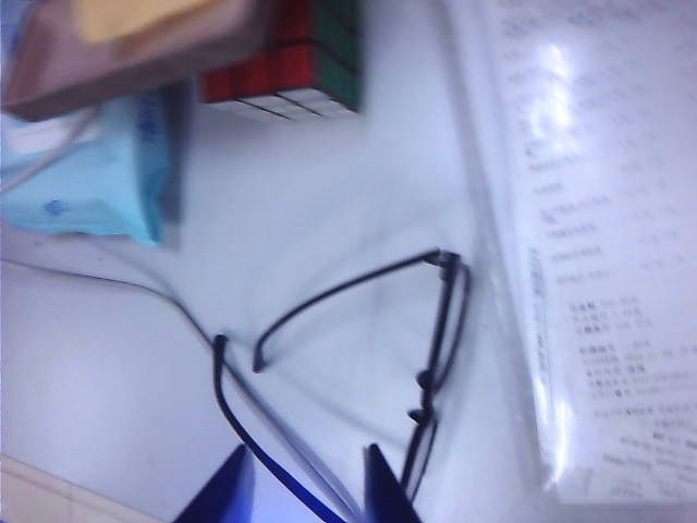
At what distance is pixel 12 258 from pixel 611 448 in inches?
15.98

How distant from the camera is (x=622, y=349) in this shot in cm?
21.5

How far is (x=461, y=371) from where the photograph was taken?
0.252 metres

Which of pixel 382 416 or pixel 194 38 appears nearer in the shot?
pixel 194 38

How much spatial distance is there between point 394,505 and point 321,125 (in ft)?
0.724

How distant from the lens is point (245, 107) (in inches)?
9.31

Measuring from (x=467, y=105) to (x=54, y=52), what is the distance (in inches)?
8.15

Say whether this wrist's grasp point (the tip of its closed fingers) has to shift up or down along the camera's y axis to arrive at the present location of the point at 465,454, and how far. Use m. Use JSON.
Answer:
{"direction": "down", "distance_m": 0.063}

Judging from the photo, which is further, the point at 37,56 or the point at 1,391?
the point at 1,391

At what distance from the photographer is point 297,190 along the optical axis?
0.277 metres

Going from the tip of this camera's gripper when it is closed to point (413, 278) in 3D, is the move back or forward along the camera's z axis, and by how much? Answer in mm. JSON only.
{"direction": "forward", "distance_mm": 161}

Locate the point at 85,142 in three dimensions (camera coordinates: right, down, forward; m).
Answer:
(-0.150, -0.065, 0.277)

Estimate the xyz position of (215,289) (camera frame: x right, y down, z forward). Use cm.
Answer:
(-8.6, 1.8, 30.4)

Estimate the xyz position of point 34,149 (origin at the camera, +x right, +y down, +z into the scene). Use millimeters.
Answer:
(-186, -64, 289)

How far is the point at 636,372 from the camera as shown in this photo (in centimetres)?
21.3

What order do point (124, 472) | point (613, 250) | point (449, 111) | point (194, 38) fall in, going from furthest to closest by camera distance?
point (124, 472) → point (449, 111) → point (613, 250) → point (194, 38)

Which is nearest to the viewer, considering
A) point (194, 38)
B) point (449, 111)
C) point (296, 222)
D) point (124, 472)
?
point (194, 38)

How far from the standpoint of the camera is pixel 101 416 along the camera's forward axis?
1.146 ft

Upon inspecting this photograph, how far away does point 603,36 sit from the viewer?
8.13 inches

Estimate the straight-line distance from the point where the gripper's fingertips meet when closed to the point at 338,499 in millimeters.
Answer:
214

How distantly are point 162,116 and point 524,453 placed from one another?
270 mm

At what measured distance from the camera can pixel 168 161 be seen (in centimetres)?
30.2

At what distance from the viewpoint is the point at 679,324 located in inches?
8.06

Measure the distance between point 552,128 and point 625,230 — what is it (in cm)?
5.4

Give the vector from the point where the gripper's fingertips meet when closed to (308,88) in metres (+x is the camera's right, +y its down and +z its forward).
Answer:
(-0.011, -0.110, 0.114)

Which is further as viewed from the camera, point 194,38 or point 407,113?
point 407,113

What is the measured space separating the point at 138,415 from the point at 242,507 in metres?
0.292
